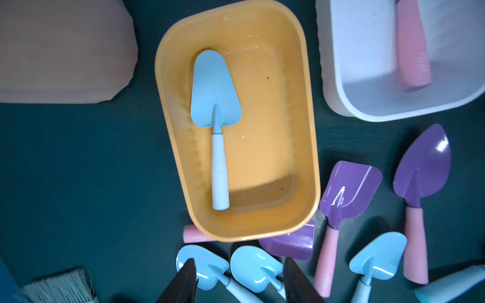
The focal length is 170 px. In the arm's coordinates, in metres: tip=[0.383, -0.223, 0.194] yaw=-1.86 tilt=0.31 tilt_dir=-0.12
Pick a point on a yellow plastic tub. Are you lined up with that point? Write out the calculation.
Yellow plastic tub: pixel (253, 30)
Spot straight below the gripper: (246, 172)
Offset right in the picture ≈ 0.009 m
Offset up in the picture ≈ 0.175 m
Picture right, in the arm's axes = (cos(yaw), sin(yaw)) = (cos(-1.86), sin(-1.86)) = (-0.285, -0.958)
Picture up, in the arm's axes = (-sin(yaw), cos(yaw)) = (0.958, -0.285)
Move = offset right × picture right + offset up × picture up = 0.009 × (-0.285, -0.958) + 0.175 × (0.958, -0.285) = (0.165, -0.058) m
New position = tip + move = (0.383, -0.223) + (0.165, -0.058) = (0.548, -0.281) m
Distance to move = √(0.165² + (-0.058)²) = 0.175 m
Lined up (within 0.02 m)? 0.175 ≥ 0.02, so no
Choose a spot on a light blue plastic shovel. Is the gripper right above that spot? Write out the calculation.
Light blue plastic shovel: pixel (216, 111)
Spot straight below the gripper: (246, 172)
Offset right in the picture ≈ -0.044 m
Offset up in the picture ≈ 0.087 m
Picture right, in the arm's axes = (cos(yaw), sin(yaw)) = (cos(-1.86), sin(-1.86)) = (-0.285, -0.958)
Picture up, in the arm's axes = (-sin(yaw), cos(yaw)) = (0.958, -0.285)
Move = offset right × picture right + offset up × picture up = -0.044 × (-0.285, -0.958) + 0.087 × (0.958, -0.285) = (0.096, 0.017) m
New position = tip + move = (0.383, -0.223) + (0.096, 0.017) = (0.479, -0.206) m
Distance to move = √(0.096² + 0.017²) = 0.097 m
Lined up (within 0.02 m)? 0.097 ≥ 0.02, so no
